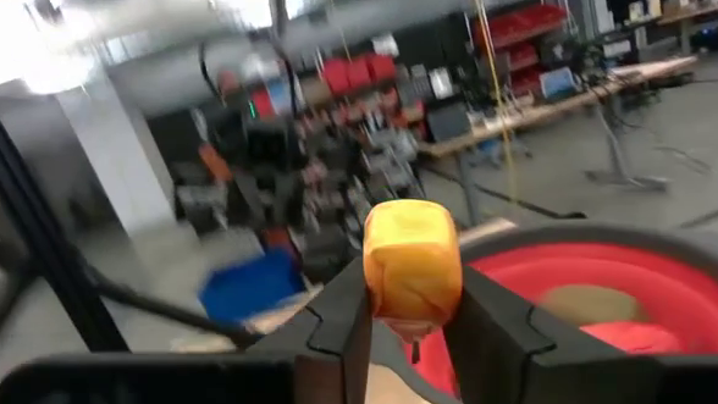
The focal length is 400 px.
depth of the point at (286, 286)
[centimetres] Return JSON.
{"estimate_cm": 222.0}
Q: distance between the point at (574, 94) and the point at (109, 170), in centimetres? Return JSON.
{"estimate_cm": 459.9}
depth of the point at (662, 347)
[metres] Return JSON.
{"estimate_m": 0.200}
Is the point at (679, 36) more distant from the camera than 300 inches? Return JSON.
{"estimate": false}
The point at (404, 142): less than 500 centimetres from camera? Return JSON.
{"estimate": true}
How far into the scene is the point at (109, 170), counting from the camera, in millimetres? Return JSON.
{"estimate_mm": 4414}
